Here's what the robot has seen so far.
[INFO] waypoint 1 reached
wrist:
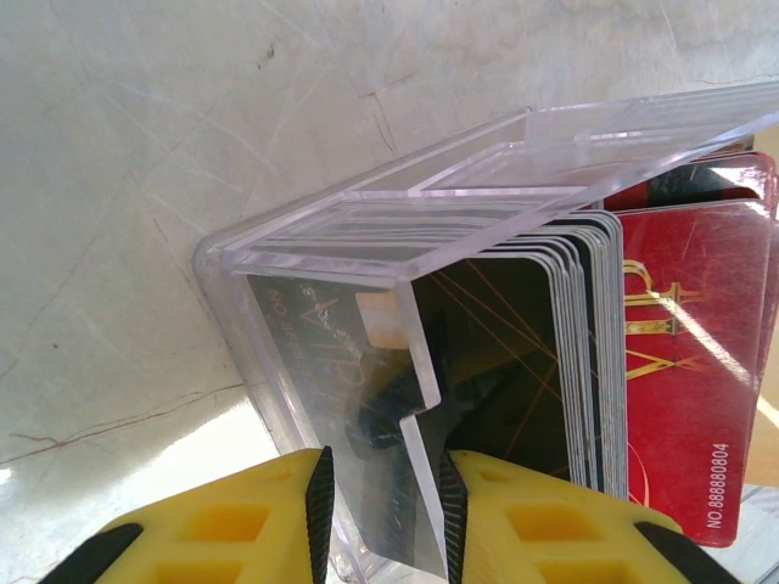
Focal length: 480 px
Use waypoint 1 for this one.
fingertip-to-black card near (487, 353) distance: 3.8 centimetres
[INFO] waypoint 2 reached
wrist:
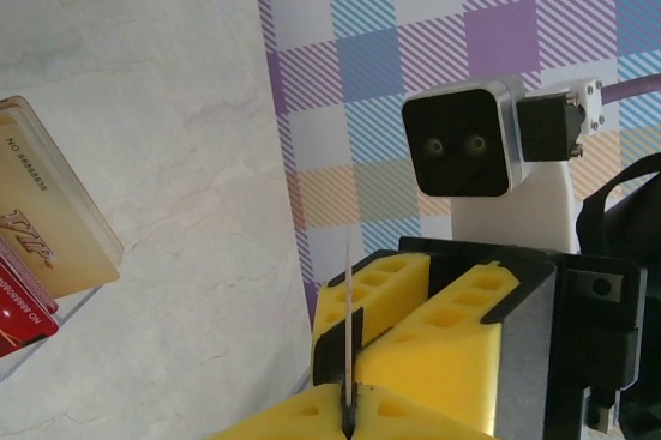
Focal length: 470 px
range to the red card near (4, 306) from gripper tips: 18.0 centimetres
